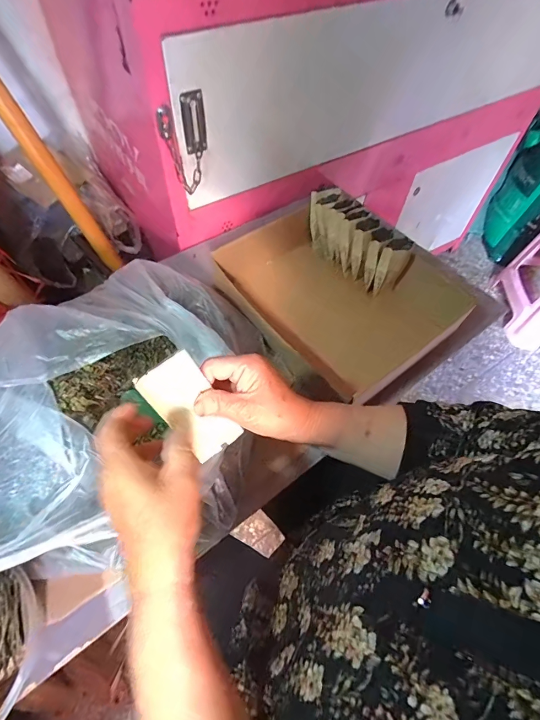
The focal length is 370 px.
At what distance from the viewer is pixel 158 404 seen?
319 mm

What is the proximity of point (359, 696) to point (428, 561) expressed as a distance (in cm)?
7.8

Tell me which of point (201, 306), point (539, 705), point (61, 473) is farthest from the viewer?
point (201, 306)

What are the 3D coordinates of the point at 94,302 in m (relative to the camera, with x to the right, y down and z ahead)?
(-0.248, -0.080, 0.519)

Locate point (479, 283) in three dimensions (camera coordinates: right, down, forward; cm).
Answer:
(87.7, -32.0, 154.3)

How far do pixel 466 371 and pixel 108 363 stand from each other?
1181 millimetres

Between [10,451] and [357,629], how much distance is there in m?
0.347

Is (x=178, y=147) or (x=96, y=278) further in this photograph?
(x=96, y=278)

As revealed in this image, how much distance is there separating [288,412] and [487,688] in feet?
0.693

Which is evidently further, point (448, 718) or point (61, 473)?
point (61, 473)

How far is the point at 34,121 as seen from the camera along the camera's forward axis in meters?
0.916

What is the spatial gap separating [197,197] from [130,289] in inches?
29.16

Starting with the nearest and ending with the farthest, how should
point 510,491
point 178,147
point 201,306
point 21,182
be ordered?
point 510,491 → point 201,306 → point 178,147 → point 21,182

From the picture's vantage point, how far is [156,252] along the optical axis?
3.162 ft

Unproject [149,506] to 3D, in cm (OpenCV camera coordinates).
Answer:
(-8.3, 10.1, 25.4)

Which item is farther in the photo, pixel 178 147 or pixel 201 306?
pixel 178 147

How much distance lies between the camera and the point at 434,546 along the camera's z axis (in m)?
0.222

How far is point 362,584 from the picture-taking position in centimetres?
24.0

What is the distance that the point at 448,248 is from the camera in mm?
1537

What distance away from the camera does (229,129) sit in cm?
98.6

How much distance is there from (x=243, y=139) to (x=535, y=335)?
1169 millimetres

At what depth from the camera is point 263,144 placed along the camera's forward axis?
0.990 m

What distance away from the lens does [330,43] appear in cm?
75.8
